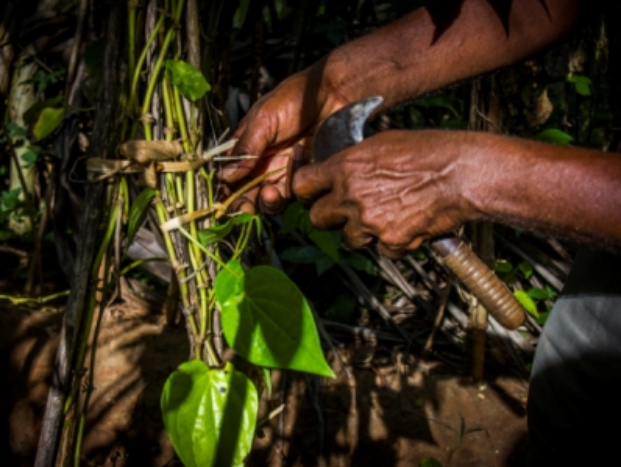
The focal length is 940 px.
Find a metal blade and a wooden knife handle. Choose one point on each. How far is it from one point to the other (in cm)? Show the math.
Metal blade: pixel (344, 128), depth ≈ 76.8 cm
Wooden knife handle: pixel (481, 281), depth ≈ 75.6 cm
Offset in the image plane ≈ 16.5 cm
Depth offset = 76.8 - 75.6 = 1.2 cm
Distance = √(offset in the image plane² + depth offset²) = √(16.5² + 1.2²) = 16.5 cm
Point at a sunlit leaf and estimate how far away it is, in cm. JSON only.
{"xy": [269, 320], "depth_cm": 67.6}
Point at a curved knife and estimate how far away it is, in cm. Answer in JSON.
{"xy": [443, 245], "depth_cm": 76.6}
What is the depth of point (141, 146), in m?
0.691
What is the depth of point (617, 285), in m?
0.784
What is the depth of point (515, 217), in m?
0.710
